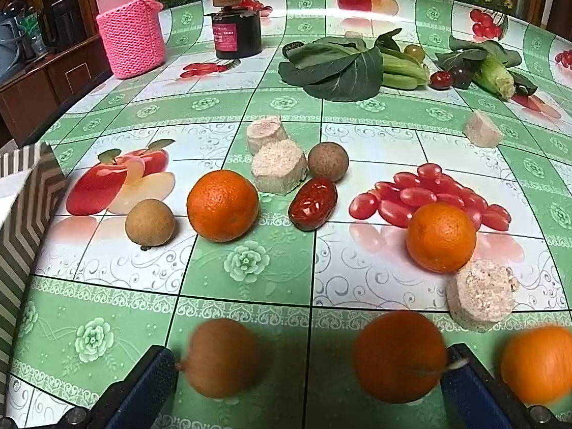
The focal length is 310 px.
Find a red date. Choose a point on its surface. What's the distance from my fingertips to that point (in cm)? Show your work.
Where the fingertips would meet: at (308, 338), depth ≈ 13.1 cm
Red date: at (313, 204), depth ≈ 13.9 cm
Ahead = object depth − fingertip depth = 13.9 − 13.1 = 0.8 cm
Right of the fingertips ≈ 0.2 cm
Down from the fingertips ≈ -5.8 cm
Distance = √(ahead² + right² + down²) = √(0.8² + 0.2² + (-5.8)²) = 5.9 cm
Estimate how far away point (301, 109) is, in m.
0.219
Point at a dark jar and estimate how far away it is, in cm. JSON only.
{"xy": [236, 25], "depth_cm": 27.0}
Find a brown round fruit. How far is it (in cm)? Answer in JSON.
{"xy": [220, 365], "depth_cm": 9.4}
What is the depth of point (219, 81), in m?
0.262
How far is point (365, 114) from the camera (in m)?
0.215
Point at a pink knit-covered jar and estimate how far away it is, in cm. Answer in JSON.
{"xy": [129, 29], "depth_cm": 24.8}
